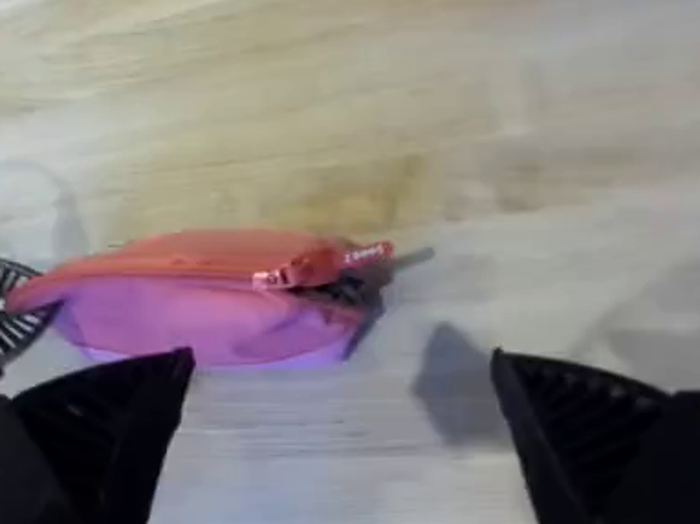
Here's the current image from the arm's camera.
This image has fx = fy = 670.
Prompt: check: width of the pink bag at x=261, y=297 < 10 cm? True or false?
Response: true

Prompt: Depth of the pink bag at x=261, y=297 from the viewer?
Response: 353 mm

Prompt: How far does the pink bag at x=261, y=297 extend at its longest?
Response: 222 mm

